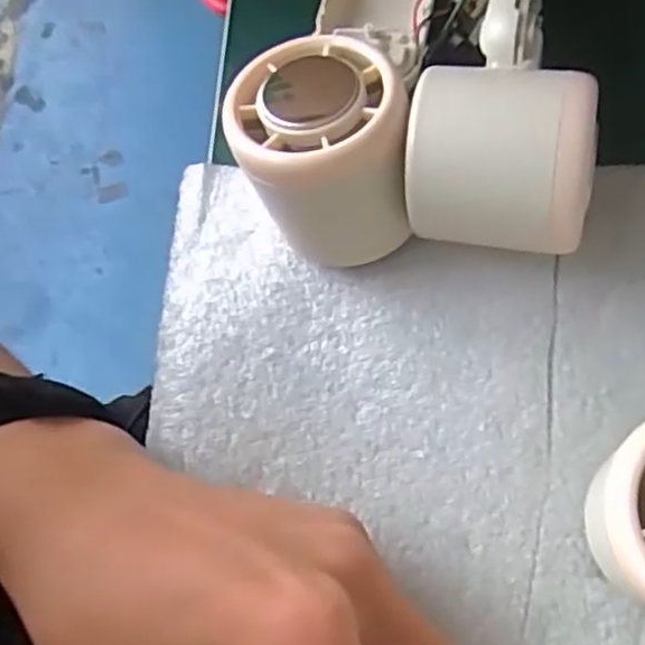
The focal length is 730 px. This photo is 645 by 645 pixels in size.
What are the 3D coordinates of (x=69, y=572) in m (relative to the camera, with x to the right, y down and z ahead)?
(-0.059, 0.062, 0.194)

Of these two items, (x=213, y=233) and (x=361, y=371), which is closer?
(x=361, y=371)

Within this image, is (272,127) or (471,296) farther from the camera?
(471,296)

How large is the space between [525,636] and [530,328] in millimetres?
98

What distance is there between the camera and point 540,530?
0.731 feet

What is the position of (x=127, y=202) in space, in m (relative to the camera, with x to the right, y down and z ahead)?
(-0.275, -0.177, 1.160)

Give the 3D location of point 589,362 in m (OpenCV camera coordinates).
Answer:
(0.090, 0.014, 0.231)

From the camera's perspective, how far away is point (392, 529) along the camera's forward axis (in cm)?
23.4

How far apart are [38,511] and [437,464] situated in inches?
4.47

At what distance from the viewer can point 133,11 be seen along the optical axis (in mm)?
1281

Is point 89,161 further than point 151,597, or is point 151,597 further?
point 89,161

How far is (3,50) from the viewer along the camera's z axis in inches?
50.11

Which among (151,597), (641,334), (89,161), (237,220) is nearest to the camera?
(151,597)

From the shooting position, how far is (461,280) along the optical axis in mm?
249

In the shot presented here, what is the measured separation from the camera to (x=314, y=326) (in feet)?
0.851

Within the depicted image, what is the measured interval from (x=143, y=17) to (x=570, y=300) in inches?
47.76

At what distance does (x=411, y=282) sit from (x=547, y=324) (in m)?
0.049

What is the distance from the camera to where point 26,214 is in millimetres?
1196

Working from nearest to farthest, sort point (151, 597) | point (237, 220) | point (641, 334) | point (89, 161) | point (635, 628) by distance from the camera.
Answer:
point (151, 597)
point (635, 628)
point (641, 334)
point (237, 220)
point (89, 161)

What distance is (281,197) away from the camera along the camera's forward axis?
227 mm

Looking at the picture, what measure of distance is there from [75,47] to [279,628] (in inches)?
51.22

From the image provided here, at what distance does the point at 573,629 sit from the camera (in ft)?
0.699

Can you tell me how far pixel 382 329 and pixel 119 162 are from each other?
39.15 inches
